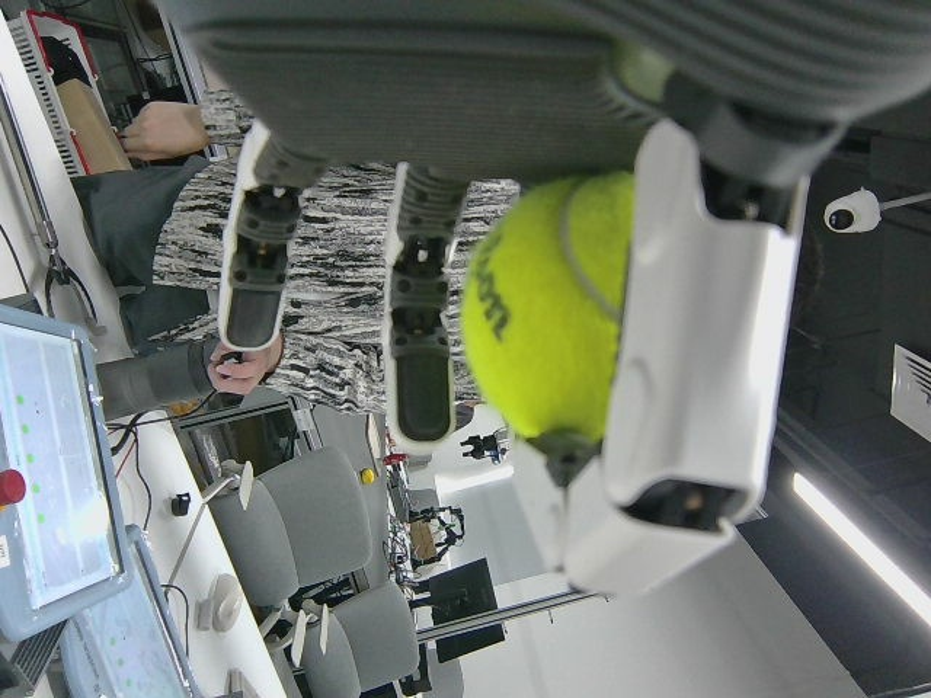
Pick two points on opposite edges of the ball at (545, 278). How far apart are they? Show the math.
Actual size ≈ 4.1 cm
Opposite edges: (527, 441), (557, 181)
Size in the image = √((557 - 527)² + (441 - 181)²) = 262 px
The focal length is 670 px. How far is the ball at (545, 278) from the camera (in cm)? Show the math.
Depth = focal length × actual size / size in the image = 670 × 4.1 / 262 = 10.5 cm
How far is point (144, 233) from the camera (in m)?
1.33
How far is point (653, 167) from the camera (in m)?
0.07
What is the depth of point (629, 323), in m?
0.08
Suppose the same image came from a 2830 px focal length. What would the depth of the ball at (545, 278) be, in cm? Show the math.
Depth = focal length × actual size / size in the image = 2830 × 4.1 / 262 = 44.3 cm
